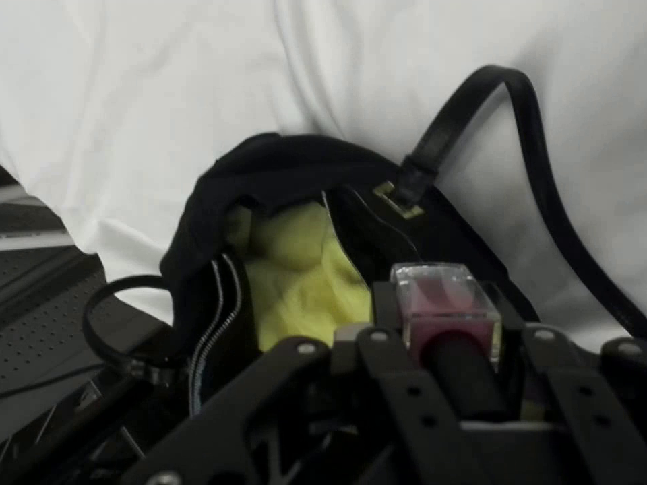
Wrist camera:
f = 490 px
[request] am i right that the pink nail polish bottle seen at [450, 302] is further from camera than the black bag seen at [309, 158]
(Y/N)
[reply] N
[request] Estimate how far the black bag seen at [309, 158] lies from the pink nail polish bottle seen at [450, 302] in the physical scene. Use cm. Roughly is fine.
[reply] About 16 centimeters, straight-line.
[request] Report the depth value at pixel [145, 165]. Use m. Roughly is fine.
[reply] Depth: 0.46 meters.
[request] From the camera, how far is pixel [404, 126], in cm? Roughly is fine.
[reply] The camera is 35 centimeters from pixel [404, 126].
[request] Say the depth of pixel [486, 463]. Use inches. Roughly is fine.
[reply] Around 3 inches.
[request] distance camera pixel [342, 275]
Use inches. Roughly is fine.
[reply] 14 inches from the camera.
